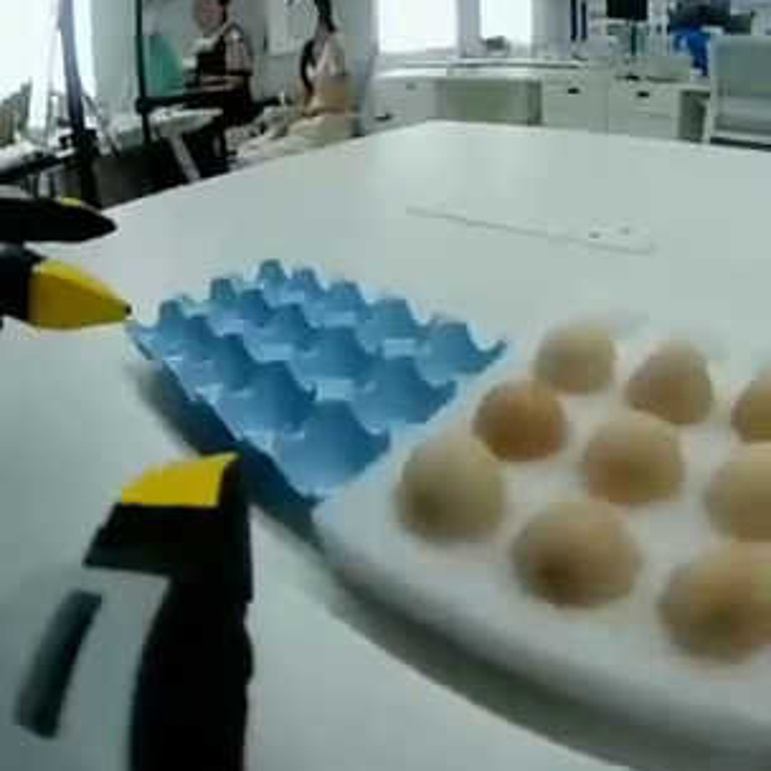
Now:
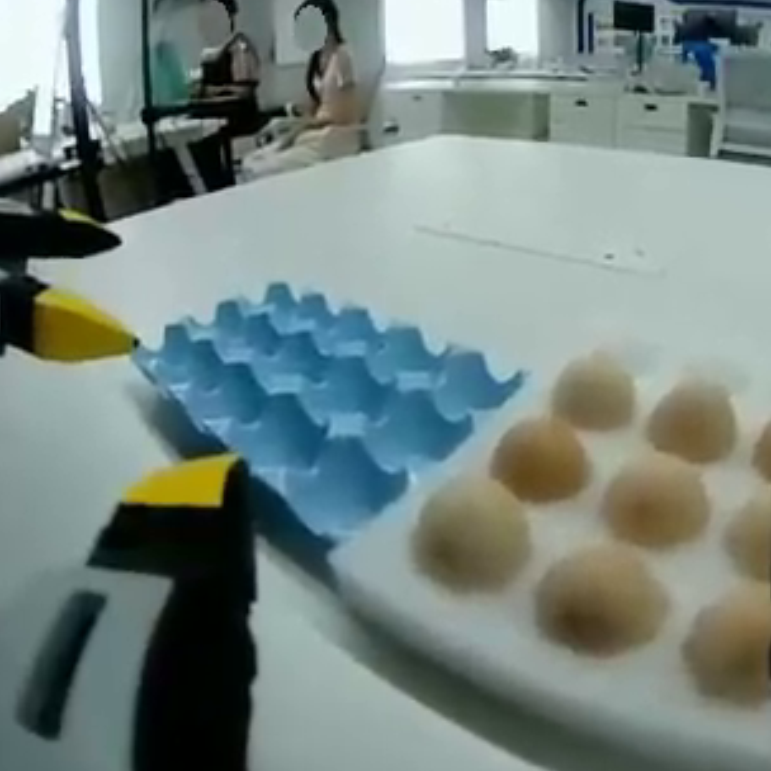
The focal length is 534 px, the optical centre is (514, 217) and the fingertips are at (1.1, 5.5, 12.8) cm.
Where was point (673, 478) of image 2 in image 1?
[650, 438]
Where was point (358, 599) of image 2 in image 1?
[343, 558]
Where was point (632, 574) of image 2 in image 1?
[609, 530]
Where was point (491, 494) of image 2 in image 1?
[471, 452]
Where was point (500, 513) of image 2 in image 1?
[479, 470]
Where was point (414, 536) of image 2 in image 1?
[396, 493]
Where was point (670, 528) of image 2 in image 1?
[647, 486]
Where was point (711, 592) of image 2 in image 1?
[687, 549]
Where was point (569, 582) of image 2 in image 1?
[547, 537]
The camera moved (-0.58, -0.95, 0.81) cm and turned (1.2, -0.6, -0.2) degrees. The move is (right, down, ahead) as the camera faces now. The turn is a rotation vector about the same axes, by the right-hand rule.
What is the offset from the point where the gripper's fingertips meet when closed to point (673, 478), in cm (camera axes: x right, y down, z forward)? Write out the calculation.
Match in image 1: (650, 438)
Lens distortion: too large to triangulate
Estimated depth ≈ 17.5 cm
Right of the camera ≈ 5.9 cm
Down from the camera ≈ 9.7 cm
From the fingertips = (right, down, depth) − fingertips = (5.9, 9.7, 17.5) − (1.1, 5.5, 12.8) = (4.8, 4.2, 4.7) cm
Between the fingers? no
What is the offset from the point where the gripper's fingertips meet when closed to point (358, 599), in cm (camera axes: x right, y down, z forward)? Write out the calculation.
Match in image 1: (343, 558)
Lens distortion: too large to triangulate
Estimated depth ≈ 14.6 cm
Right of the camera ≈ -5.5 cm
Down from the camera ≈ 13.4 cm
From the fingertips = (right, down, depth) − fingertips = (-5.5, 13.4, 14.6) − (1.1, 5.5, 12.8) = (-6.6, 7.9, 1.8) cm
Between the fingers? no
